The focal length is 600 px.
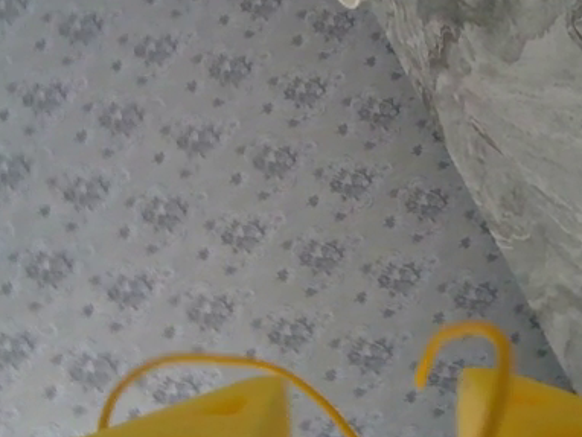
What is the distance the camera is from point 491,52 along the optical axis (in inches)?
15.12

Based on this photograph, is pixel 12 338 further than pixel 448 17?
Yes

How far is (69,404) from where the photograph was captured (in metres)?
0.645

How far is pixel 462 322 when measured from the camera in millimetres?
633

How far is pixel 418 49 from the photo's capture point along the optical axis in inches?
20.60

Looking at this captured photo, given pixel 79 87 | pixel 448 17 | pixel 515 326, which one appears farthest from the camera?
pixel 79 87

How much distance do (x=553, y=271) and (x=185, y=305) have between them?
372 mm

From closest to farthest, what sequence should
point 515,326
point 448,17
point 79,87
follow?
point 448,17
point 515,326
point 79,87

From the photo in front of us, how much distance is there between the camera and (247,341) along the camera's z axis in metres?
0.640

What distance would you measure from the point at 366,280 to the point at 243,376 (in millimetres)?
161

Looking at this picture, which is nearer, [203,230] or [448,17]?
[448,17]

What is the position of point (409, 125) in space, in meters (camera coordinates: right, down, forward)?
(0.133, -0.105, 0.656)

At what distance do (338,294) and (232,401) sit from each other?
0.562 metres

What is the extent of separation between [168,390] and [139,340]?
59mm

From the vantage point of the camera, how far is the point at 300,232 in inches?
25.57

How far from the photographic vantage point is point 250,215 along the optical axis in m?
0.654

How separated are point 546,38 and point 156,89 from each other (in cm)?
46.4

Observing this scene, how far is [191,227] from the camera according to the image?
2.150 ft

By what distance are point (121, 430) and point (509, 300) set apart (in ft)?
2.022

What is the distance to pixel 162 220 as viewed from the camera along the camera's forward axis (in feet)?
2.159

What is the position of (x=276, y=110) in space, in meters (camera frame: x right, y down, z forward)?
(-0.015, -0.121, 0.664)

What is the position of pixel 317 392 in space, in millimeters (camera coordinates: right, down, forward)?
(29, 178, 626)
